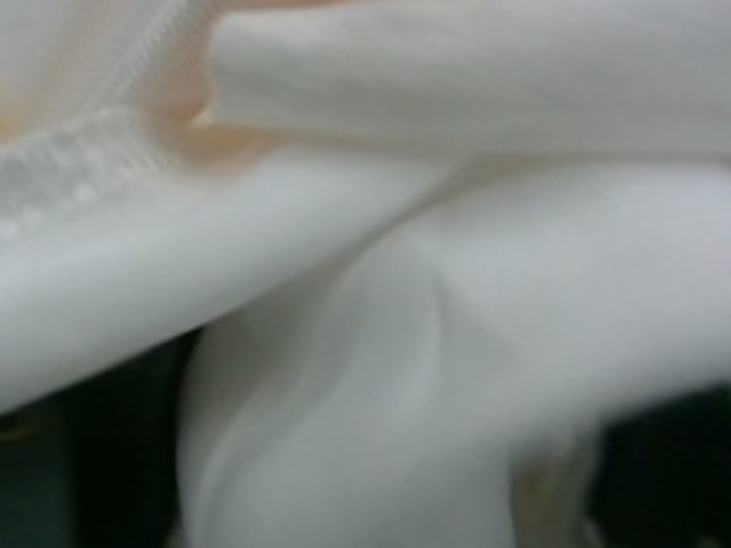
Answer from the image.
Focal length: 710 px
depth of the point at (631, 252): 9 centimeters.
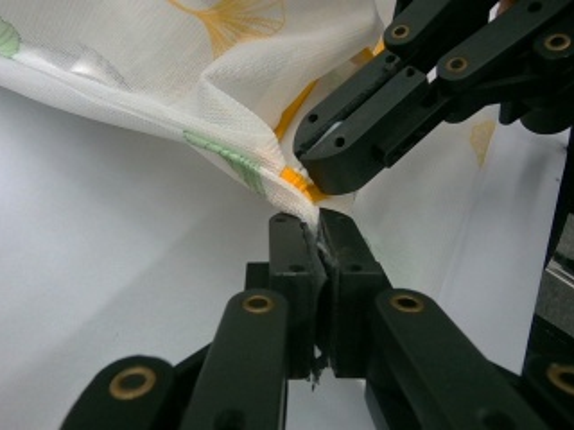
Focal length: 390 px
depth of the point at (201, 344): 13 centimeters.
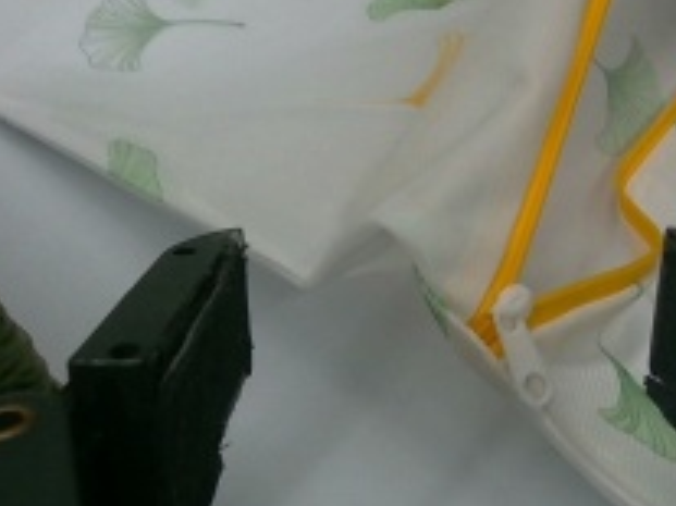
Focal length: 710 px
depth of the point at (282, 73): 27 centimeters.
